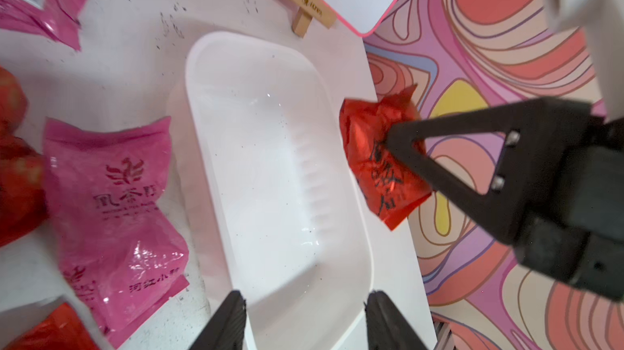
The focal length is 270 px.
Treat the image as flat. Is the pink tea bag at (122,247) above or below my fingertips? above
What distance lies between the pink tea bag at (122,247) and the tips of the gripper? approximately 4.4 inches
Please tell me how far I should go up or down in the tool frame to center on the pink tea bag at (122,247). down by 0.8 inches
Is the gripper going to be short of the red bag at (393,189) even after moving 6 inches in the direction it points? no
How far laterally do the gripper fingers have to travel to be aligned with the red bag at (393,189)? right by 2.4 inches
